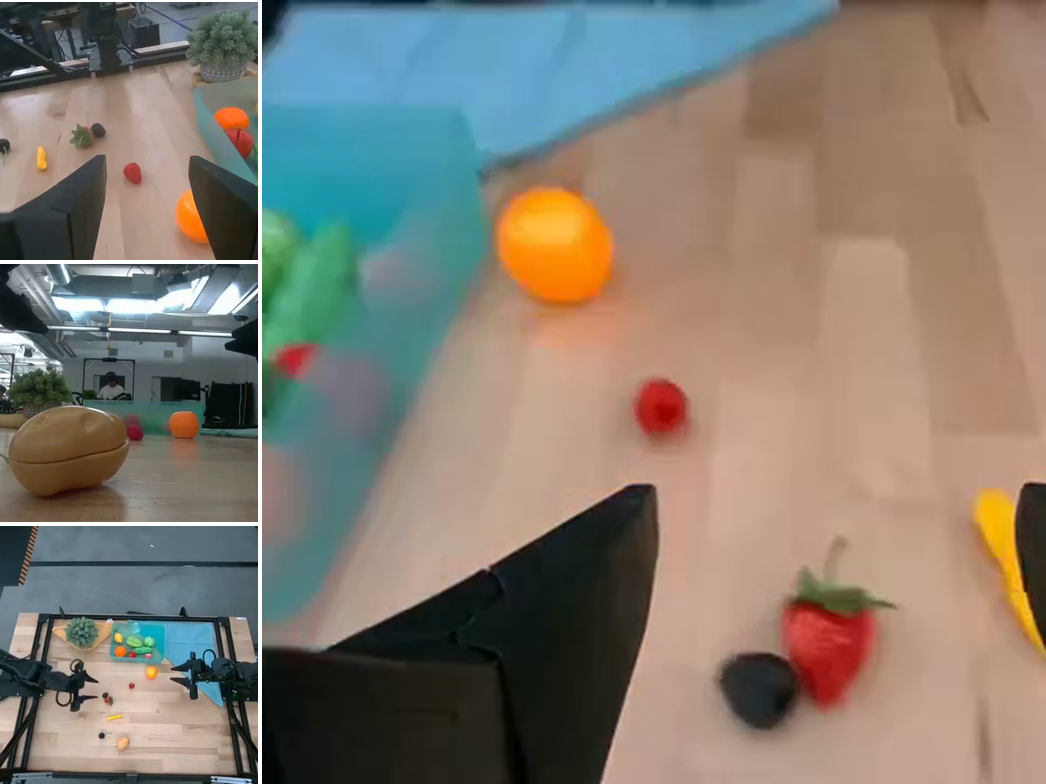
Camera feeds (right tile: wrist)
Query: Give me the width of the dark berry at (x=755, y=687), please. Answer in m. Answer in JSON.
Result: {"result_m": 0.027}
